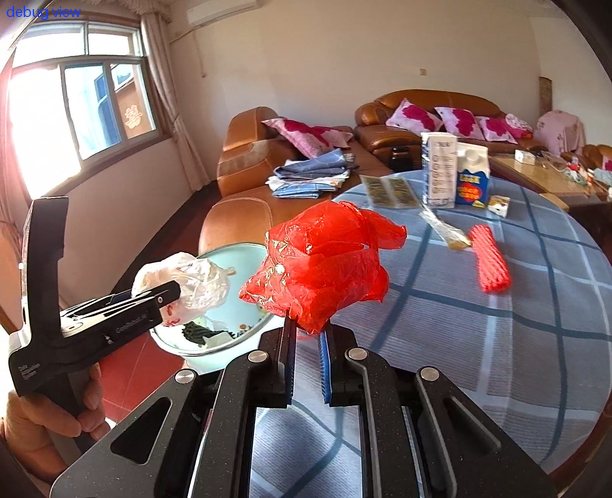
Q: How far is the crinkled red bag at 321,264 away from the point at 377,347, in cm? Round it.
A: 13
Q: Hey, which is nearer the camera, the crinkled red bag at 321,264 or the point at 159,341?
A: crinkled red bag at 321,264
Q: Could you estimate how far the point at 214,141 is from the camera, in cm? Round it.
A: 247
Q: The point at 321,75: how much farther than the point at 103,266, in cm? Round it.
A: 87
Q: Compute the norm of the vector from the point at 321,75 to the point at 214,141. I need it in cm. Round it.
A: 147
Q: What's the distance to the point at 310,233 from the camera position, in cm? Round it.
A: 11
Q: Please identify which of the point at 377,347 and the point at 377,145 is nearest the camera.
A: point at 377,347
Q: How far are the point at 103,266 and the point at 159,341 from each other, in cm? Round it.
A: 153
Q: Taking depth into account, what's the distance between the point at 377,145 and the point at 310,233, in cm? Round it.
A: 186
